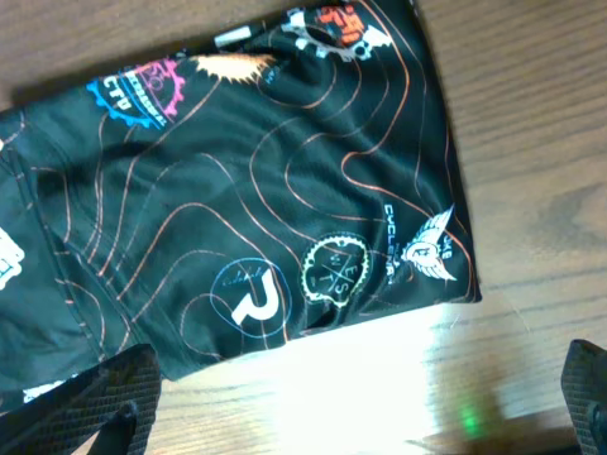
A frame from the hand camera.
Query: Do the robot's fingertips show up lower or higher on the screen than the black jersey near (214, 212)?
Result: lower
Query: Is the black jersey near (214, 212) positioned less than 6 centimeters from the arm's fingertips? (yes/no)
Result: no
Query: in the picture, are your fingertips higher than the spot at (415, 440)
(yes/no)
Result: yes
